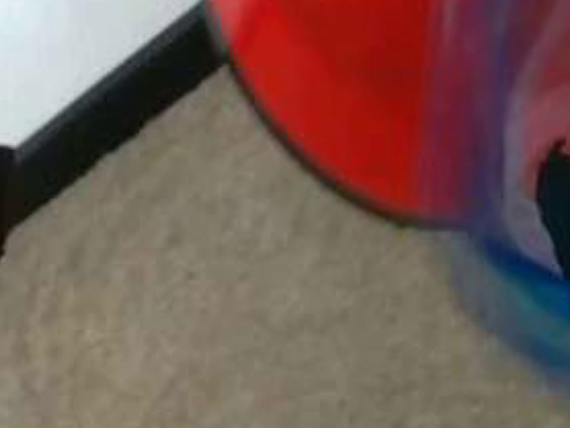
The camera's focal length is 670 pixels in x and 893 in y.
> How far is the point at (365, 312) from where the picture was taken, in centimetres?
approx. 41.5 cm
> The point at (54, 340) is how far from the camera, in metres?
approx. 0.474 m
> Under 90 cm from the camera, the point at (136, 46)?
yes
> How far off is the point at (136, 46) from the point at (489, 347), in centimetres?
approx. 26.7 cm
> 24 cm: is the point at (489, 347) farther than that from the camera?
yes
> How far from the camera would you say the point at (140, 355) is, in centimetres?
approx. 44.9 cm
